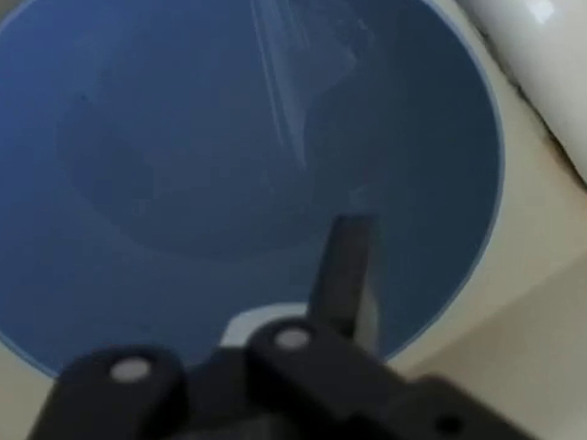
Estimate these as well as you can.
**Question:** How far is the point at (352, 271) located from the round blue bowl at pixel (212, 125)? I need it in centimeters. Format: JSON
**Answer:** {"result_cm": 20.3}

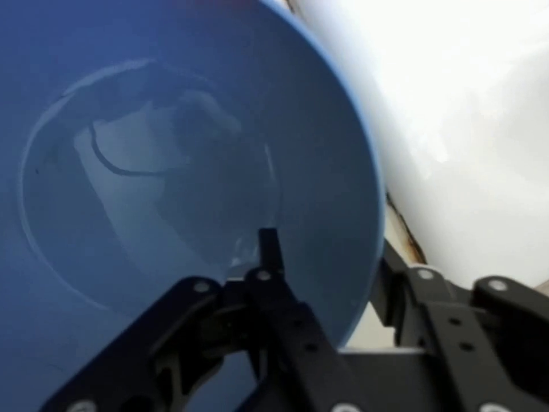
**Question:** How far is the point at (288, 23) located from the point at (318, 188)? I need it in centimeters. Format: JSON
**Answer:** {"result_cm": 6.8}

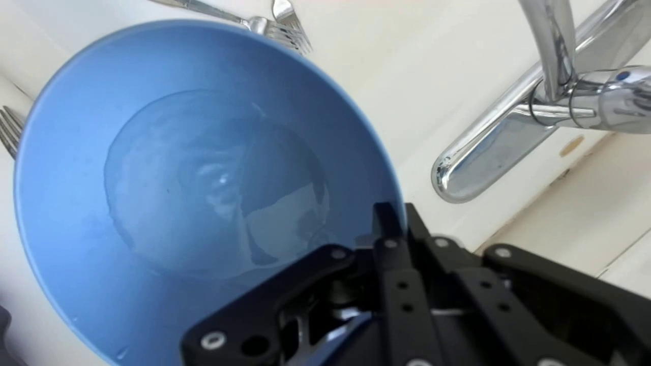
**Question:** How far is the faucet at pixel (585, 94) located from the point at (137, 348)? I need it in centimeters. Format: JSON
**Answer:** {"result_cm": 33.6}

